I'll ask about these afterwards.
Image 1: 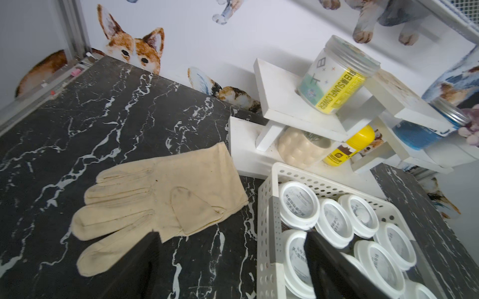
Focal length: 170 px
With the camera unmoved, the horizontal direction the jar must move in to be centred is left.
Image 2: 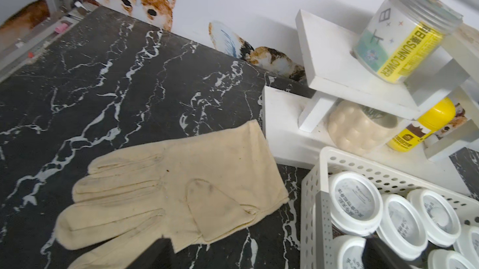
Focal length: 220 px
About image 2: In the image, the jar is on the right.
